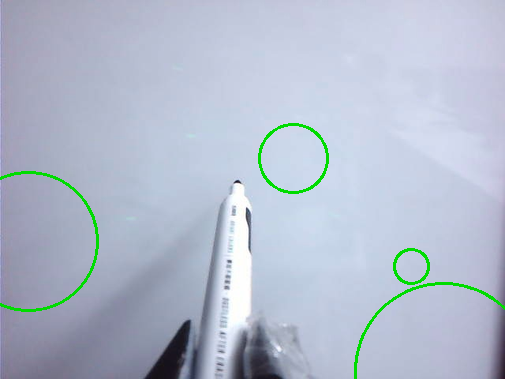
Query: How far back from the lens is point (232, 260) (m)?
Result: 0.128 m
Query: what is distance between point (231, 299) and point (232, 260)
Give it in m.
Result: 0.018 m
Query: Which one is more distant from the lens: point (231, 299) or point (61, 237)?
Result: Point (61, 237)
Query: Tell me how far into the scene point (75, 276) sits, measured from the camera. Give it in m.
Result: 0.237 m
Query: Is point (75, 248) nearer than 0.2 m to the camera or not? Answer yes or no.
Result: No
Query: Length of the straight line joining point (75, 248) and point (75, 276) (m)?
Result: 0.018 m
